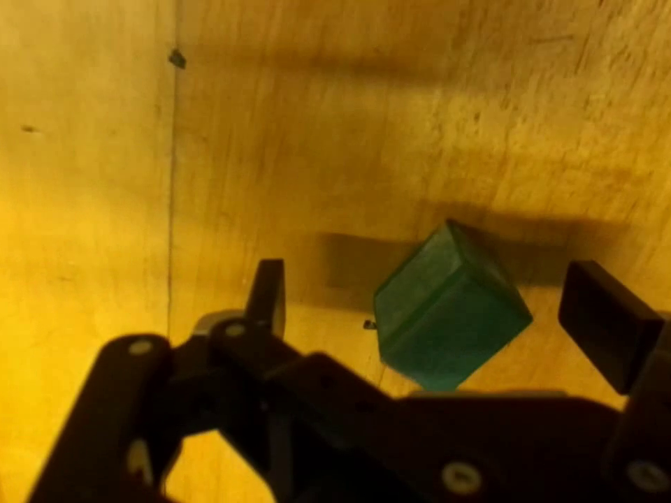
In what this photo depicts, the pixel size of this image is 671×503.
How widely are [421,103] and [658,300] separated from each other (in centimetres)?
11.2

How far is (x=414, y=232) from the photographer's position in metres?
0.173

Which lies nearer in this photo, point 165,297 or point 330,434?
point 330,434

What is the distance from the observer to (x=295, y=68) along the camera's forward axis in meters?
0.151

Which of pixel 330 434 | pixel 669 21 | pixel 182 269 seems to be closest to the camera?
pixel 330 434

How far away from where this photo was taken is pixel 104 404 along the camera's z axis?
88mm

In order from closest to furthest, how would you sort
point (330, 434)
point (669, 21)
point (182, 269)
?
point (330, 434)
point (669, 21)
point (182, 269)

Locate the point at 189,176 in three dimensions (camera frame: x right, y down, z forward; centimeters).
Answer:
(-4.7, -2.4, 16.7)

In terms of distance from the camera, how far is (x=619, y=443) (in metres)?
0.075

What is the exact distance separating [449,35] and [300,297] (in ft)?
0.324

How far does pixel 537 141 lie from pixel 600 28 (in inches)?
1.34

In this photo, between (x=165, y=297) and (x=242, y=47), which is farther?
(x=165, y=297)

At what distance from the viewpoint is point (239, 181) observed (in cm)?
16.7

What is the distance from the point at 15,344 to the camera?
7.92 inches

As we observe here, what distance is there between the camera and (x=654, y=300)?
18.3 centimetres

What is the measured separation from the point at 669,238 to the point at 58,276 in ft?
0.699

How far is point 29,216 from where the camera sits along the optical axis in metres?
0.175

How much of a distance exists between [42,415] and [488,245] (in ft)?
0.643

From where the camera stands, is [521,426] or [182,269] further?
[182,269]

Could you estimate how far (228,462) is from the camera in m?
0.231

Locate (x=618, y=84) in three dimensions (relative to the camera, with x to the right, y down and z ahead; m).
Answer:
(0.083, -0.049, 0.151)

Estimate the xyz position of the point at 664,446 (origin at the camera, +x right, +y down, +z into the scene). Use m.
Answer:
(0.048, 0.028, 0.074)

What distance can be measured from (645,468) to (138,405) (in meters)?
0.079
